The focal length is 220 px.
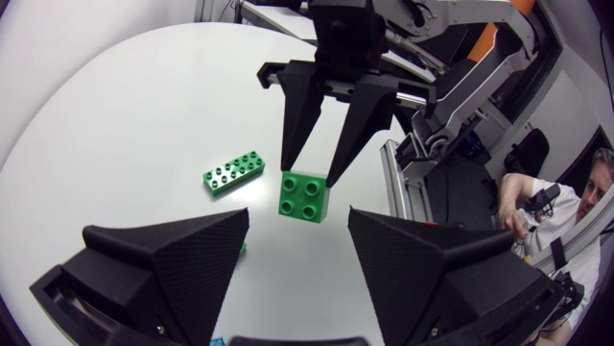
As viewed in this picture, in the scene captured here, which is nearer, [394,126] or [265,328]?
[265,328]

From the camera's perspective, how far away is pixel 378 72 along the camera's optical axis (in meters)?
0.152

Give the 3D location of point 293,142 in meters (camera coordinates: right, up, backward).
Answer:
(-0.003, 0.010, -0.159)

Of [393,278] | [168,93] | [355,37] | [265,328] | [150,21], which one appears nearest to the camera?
[393,278]

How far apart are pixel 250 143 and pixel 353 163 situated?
0.203 metres

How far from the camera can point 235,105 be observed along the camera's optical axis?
16.96 inches

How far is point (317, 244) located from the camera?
0.299 metres

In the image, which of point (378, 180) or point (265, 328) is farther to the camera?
point (378, 180)

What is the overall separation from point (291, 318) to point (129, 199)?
0.905 ft

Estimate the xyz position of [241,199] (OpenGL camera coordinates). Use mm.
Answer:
(-81, -63, -309)

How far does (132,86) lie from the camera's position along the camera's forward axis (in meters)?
0.376

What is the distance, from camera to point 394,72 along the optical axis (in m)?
1.184

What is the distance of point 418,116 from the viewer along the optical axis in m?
0.361

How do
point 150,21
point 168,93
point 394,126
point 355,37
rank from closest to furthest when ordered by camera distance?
1. point 355,37
2. point 168,93
3. point 394,126
4. point 150,21

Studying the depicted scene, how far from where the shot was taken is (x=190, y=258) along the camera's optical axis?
2.38 inches

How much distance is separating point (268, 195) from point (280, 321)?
0.608 ft

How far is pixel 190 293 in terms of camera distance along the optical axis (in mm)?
57

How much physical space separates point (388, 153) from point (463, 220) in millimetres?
1758

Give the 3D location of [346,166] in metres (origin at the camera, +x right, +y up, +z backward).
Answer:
(0.034, -0.007, -0.147)

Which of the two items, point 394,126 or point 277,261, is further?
point 394,126

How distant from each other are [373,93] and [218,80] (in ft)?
1.402

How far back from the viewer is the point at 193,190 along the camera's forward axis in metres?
0.291

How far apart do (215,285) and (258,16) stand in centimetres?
123.6
